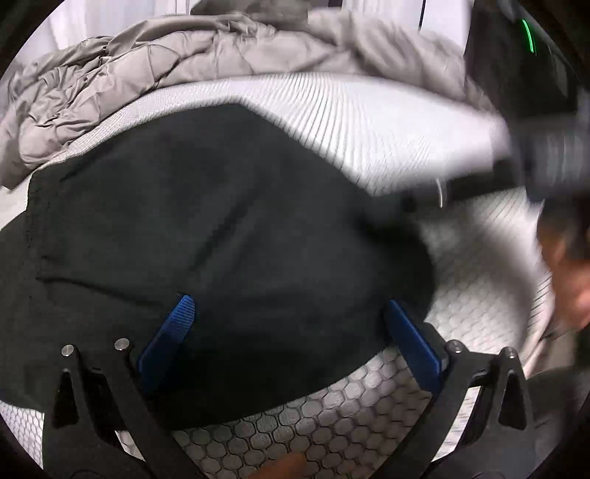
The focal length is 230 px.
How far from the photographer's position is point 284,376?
0.10 metres

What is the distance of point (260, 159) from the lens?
0.18 m

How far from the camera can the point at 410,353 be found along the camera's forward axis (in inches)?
2.85

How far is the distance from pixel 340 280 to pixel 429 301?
0.06m

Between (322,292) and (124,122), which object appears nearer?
(322,292)

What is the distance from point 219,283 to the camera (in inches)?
4.73

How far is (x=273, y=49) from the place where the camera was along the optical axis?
0.42 meters

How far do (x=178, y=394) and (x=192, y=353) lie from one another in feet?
0.08

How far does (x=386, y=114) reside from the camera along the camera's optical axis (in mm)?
313

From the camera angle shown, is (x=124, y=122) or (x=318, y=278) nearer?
(x=318, y=278)

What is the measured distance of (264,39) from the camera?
0.42m

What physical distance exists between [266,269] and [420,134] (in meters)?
0.31

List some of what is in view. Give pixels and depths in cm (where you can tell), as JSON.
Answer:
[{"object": "white honeycomb-patterned sheet", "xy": [332, 435]}, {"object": "crumpled grey quilt", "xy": [177, 70], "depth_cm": 41.8}]

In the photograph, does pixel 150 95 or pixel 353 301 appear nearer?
pixel 353 301

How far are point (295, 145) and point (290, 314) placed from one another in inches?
6.11

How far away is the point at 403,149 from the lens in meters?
0.24

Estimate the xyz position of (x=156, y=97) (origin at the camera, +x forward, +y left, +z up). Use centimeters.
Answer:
(40.1, 31.7, 32.4)

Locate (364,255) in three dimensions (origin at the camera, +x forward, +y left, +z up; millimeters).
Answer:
(136, -47, -14)
